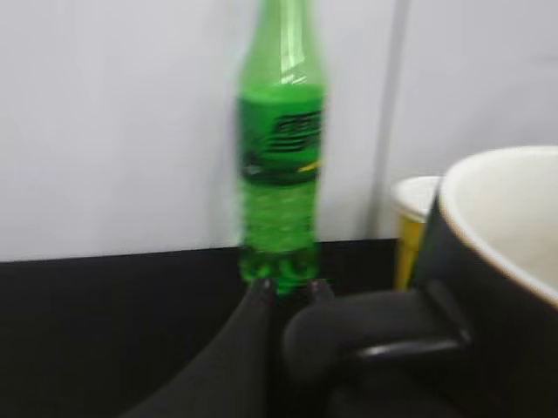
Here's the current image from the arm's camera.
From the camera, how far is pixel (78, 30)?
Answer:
Roughly 29.0 cm from the viewpoint.
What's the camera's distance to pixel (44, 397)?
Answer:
24.4 cm or so.
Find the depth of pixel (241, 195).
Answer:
It's about 31.2 cm away.
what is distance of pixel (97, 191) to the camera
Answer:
That's 34.5 cm.
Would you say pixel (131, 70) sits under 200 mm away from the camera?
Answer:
No
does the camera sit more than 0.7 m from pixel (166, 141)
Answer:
No
